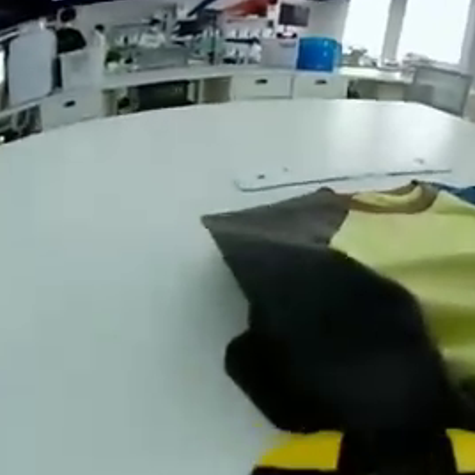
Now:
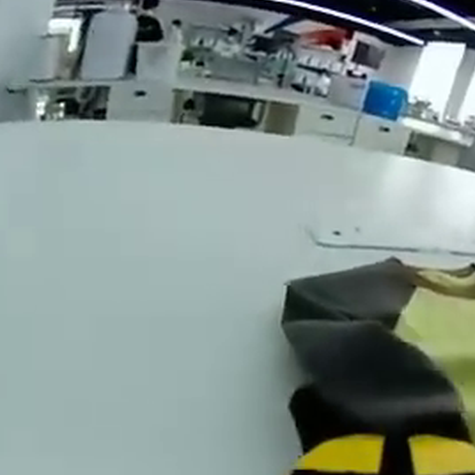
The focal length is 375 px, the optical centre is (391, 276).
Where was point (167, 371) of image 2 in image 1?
[89, 345]
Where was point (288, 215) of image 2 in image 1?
[213, 171]
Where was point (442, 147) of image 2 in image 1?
[384, 89]
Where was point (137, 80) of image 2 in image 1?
[64, 91]
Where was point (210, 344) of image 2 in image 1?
[130, 309]
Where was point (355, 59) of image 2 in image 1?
[282, 21]
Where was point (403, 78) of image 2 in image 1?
[333, 30]
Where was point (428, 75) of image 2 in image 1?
[359, 23]
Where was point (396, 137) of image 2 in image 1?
[334, 87]
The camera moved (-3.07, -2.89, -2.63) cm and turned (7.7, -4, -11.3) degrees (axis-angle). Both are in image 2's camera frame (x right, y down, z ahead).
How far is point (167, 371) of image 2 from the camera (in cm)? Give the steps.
Match in image 1: (89, 345)
Lens distortion: too large to triangulate
Depth ≈ 18.9 cm
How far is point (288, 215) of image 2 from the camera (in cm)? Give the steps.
Match in image 1: (213, 171)
Lens distortion: too large to triangulate
Depth ≈ 44.3 cm
